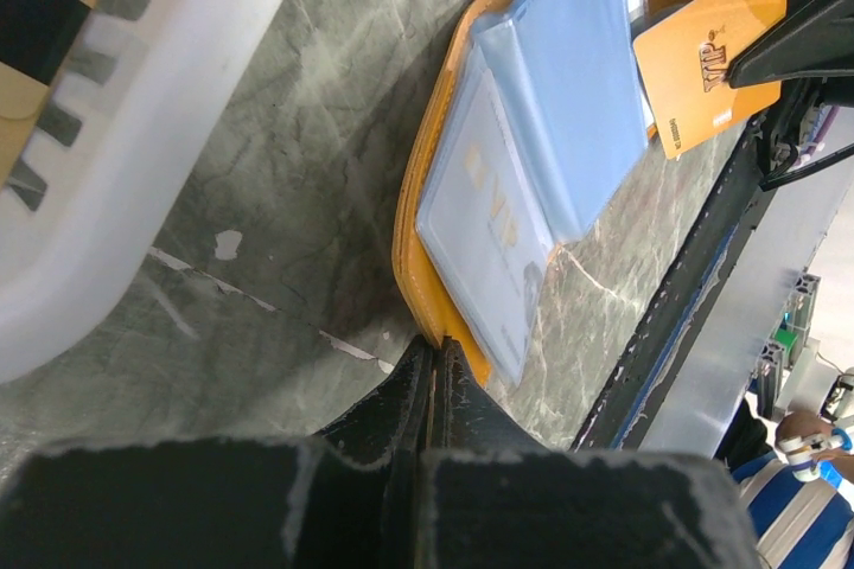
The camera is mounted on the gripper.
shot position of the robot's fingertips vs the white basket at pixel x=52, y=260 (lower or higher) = lower
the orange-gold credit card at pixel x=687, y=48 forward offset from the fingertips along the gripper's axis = 11.4 centimetres
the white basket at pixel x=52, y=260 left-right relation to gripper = left
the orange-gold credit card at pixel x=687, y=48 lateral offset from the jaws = 9.1 centimetres right
